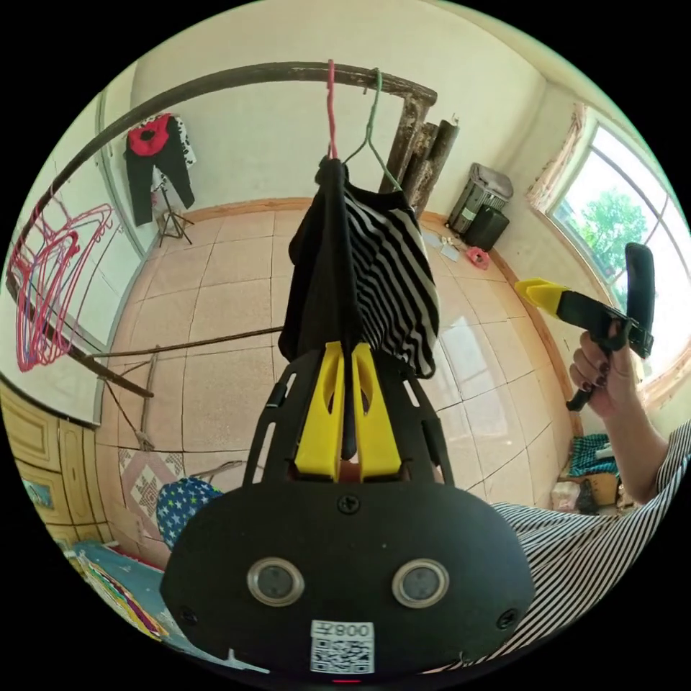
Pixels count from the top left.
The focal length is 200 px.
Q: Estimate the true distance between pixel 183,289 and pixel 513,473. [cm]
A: 364cm
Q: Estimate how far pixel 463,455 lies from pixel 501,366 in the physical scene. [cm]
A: 113cm
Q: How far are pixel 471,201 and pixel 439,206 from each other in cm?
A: 61cm
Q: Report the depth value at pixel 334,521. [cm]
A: 4cm
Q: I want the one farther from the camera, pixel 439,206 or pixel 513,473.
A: Pixel 439,206
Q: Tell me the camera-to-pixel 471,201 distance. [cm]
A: 253cm
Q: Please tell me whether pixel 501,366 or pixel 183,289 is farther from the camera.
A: Pixel 501,366
